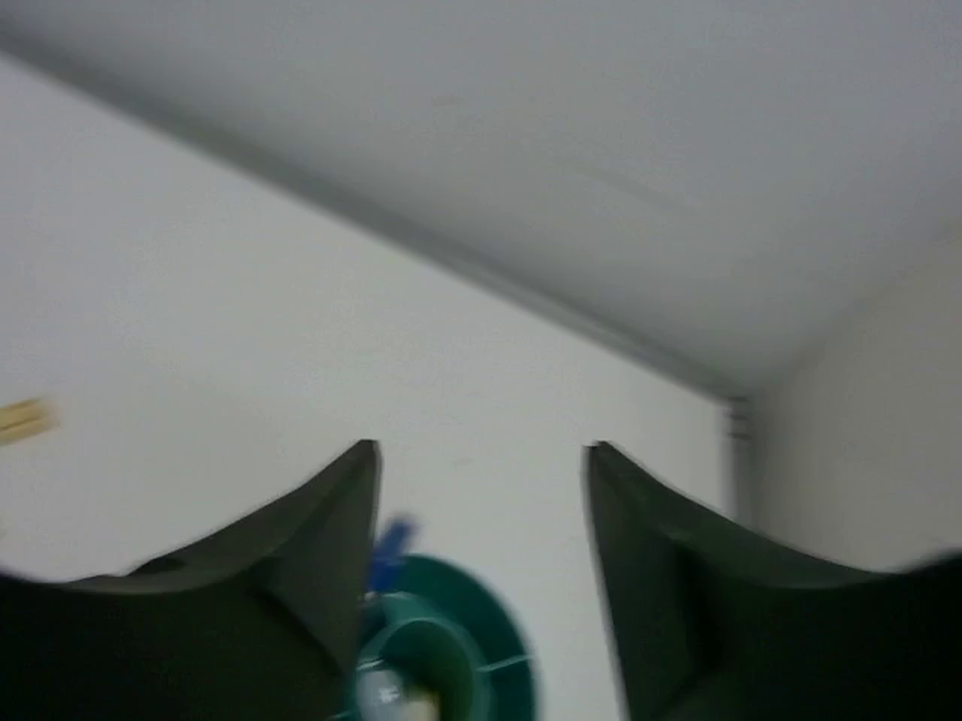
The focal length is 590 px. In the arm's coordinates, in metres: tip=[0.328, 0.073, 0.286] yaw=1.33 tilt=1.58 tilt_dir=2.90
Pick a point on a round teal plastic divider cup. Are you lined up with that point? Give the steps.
Round teal plastic divider cup: at (445, 637)
Spot straight below the gripper: (317, 711)
Gap right in the picture: about 0.048 m
Gap up in the picture: about 0.017 m
Picture right, in the arm's axes = (cos(yaw), sin(yaw)) = (cos(1.33), sin(1.33)) = (0.238, 0.971)
Picture up, in the arm's axes = (-sin(yaw), cos(yaw)) = (-0.971, 0.238)
Move = gap right * picture right + gap up * picture up = 0.048 * (0.238, 0.971) + 0.017 * (-0.971, 0.238) = (-0.005, 0.051) m
New position = tip + move = (0.328, 0.073) + (-0.005, 0.051) = (0.323, 0.124) m
Distance to move = sqrt((-0.005)^2 + 0.051^2) = 0.051 m
Lined up (within 0.02 m)? 0.051 >= 0.02, so no
